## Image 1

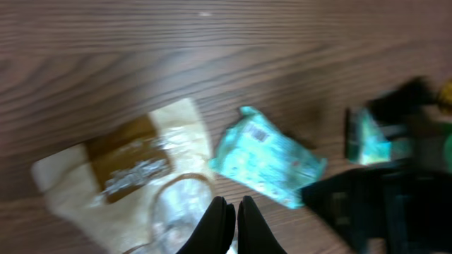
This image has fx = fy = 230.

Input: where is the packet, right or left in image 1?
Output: Left.
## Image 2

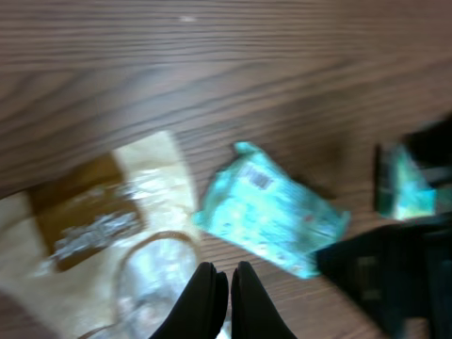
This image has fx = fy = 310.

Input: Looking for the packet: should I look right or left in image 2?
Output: Left.
